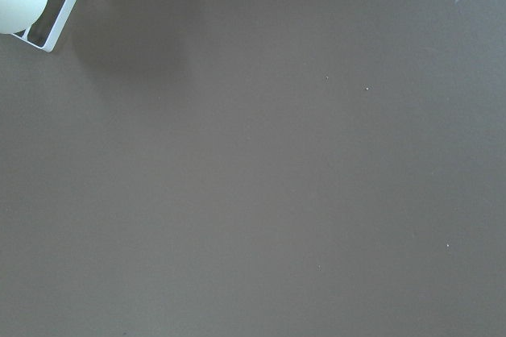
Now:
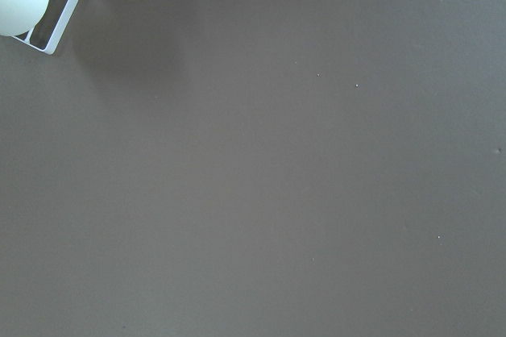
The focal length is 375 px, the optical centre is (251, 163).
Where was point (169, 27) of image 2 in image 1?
[173, 24]
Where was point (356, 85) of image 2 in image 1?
[366, 88]
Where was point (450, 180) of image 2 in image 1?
[461, 187]
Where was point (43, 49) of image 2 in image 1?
[42, 47]
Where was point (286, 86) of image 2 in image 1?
[294, 88]
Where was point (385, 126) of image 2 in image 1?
[395, 130]
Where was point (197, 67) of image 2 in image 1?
[201, 67]
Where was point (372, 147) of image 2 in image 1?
[382, 152]
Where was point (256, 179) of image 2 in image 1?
[262, 184]
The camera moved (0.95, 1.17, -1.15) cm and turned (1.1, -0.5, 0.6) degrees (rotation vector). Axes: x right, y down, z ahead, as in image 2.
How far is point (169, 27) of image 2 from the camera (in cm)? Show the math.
In image 1: (173, 24)
Lens distortion: small
Without the rotation = (173, 24) rotated by (-1.1, 0.5, -0.6) degrees = (176, 33)
Shift in x = 176 − 169 = 7 px, too small to triangulate
Depth ≈ 39.9 cm
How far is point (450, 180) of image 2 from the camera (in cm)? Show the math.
In image 1: (461, 187)
Lens distortion: small
Without the rotation = (461, 187) rotated by (-1.1, 0.5, -0.6) degrees = (466, 192)
Shift in x = 466 − 450 = 16 px
Pixels from centre = 466 − 251 = 215 px
Depth = (focal length × move right − pixels from centre × move ahead) / shift = (375 × 0.95 − 215 × (-1.15)) / 16 = (356.25 − (-247.25)) / 16 = 603.5 / 16 = 37.7 cm
